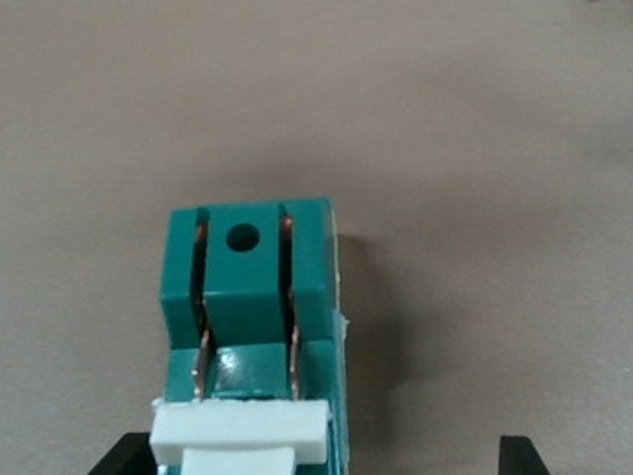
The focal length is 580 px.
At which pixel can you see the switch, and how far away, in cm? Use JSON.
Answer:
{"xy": [247, 289], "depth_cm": 14.3}

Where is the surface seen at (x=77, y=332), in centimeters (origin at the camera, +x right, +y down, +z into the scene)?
(-7.8, 3.1, 19.6)

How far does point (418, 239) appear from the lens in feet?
0.667

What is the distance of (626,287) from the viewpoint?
0.610 feet

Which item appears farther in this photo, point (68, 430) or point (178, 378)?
point (68, 430)

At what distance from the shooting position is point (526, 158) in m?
0.219

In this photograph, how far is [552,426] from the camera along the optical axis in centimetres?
16.4

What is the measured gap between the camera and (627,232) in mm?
197

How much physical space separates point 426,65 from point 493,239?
92 millimetres

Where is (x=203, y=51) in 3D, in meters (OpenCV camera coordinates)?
(-0.050, -0.083, 0.267)

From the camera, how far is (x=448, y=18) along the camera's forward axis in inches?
10.50

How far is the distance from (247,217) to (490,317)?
8.6cm

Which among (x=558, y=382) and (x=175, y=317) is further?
(x=558, y=382)

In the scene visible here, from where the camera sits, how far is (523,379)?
6.80 inches

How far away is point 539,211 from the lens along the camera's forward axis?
0.206 metres

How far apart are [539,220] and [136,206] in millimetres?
148

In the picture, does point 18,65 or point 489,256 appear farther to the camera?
point 18,65
